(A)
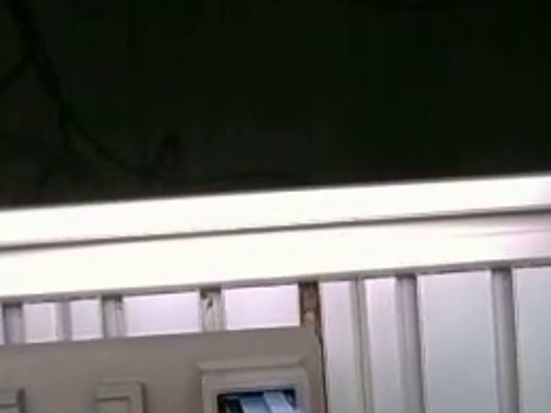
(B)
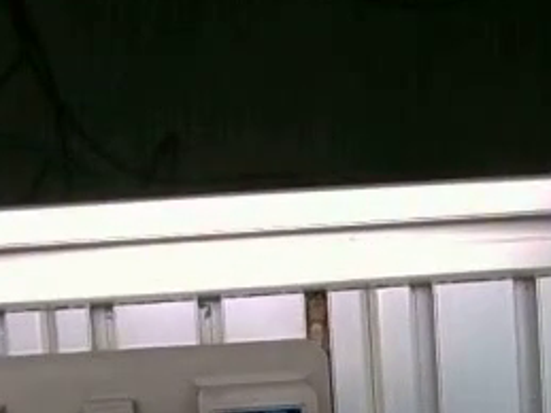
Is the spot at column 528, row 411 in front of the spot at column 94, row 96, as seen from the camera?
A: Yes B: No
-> A
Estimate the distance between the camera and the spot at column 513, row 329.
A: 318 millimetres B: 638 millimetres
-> A
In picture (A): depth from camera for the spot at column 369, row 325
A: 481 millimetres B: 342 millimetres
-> B
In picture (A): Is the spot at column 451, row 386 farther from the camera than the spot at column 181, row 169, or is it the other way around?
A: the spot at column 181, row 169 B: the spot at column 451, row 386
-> A
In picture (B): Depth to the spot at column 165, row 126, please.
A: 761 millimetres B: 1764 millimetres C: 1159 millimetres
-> C
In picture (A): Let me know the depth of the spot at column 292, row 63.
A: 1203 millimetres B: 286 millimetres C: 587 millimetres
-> A
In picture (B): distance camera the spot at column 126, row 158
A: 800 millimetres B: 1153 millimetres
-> B
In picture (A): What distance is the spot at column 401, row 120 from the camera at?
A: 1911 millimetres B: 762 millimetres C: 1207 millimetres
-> C
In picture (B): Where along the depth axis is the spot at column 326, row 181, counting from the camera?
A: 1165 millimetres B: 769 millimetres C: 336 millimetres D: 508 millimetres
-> A
